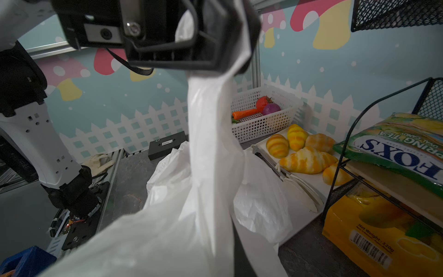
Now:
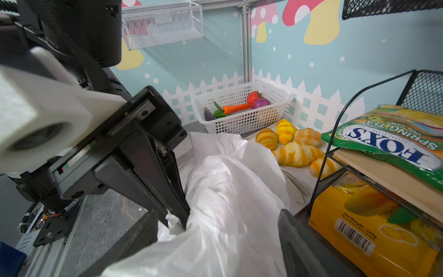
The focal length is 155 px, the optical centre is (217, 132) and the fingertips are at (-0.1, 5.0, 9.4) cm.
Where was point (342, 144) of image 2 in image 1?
[354, 156]
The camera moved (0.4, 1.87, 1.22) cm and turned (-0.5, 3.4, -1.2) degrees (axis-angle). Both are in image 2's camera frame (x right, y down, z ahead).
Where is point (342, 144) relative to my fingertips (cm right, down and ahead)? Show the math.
In image 1: (354, 156)
Lens distortion: small
With the camera's turn undone = (354, 156) rotated by (0.5, -3.4, 1.2) degrees = (338, 156)
Shift in y = 156 − 144 = 12 px
Pixels from centre = 156 − 132 = 24 px
Depth = (focal length × move down − pixels from centre × move ahead) / shift = (155 × 1.87 − 24 × 1.22) / 12 = (289.85 − 29.28) / 12 = 260.57 / 12 = 21.7 cm
Right of the camera ≈ 17.4 cm
Down from the camera ≈ 1.5 cm
From the fingertips = (right, down, depth) − fingertips = (17.4, 1.5, 21.7) − (-0.1, 5.0, 9.4) = (17.5, -3.5, 12.3) cm
Between the fingers? no
